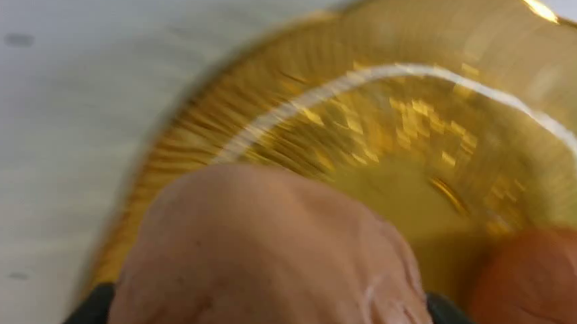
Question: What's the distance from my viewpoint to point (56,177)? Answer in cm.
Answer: 20.8 cm

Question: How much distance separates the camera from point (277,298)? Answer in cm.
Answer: 7.8 cm

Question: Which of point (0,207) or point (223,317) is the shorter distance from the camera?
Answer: point (223,317)

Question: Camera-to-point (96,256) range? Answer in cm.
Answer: 21.4 cm

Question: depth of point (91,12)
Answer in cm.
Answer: 21.0 cm

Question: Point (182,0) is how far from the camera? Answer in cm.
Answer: 22.1 cm

